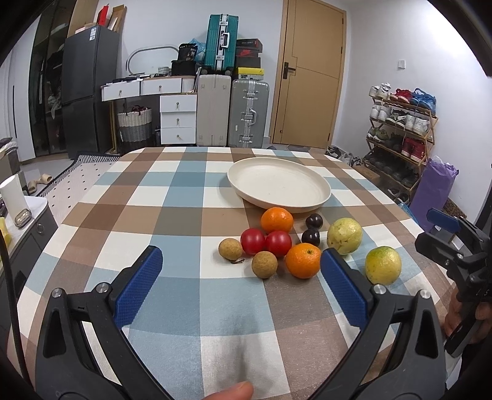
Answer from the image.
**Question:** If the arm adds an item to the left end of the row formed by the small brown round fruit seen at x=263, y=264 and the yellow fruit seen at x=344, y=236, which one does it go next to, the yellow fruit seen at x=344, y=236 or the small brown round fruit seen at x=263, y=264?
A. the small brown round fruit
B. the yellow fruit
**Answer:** A.

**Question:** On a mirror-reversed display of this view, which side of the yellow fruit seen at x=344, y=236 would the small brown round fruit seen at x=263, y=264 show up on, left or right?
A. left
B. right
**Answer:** B.

